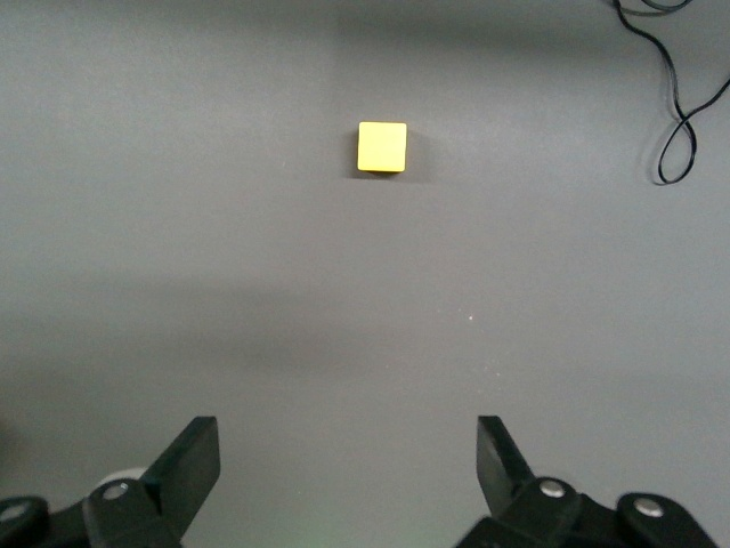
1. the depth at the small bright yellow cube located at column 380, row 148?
~0.471 m
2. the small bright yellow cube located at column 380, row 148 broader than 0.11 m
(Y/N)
N
